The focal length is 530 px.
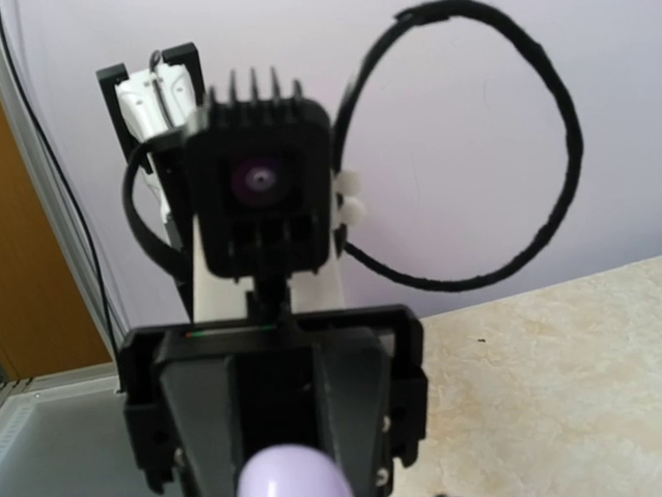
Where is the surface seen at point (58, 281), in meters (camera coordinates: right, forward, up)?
(-0.540, 0.978, -0.066)

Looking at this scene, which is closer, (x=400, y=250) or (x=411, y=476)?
(x=411, y=476)

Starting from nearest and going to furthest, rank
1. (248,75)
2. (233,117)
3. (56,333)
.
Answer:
(233,117)
(248,75)
(56,333)

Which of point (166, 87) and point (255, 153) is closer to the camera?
point (255, 153)

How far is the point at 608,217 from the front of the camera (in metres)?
0.772

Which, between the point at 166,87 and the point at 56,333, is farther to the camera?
the point at 56,333

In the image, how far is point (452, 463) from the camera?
503 millimetres

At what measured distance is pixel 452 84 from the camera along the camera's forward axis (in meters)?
0.679

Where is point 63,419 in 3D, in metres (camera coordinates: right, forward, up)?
(-0.401, 0.722, -0.257)

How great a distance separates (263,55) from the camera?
25.58 inches

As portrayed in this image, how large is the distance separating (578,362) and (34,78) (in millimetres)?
781

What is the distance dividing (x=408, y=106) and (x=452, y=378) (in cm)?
35.5

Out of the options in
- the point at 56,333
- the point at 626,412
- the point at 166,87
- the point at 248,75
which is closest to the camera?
the point at 166,87

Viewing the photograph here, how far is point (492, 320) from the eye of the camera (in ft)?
2.332

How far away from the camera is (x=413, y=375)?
0.575ft

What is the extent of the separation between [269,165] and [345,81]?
0.582 metres

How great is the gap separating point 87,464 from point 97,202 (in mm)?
357

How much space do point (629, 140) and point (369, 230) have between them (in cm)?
41.5

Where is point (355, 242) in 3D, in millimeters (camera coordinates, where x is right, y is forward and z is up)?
(35, 760, 9)

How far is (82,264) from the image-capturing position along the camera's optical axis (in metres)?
0.728

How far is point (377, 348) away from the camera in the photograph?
0.499 ft

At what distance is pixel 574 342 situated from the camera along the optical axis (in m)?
0.620

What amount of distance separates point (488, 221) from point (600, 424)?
350mm
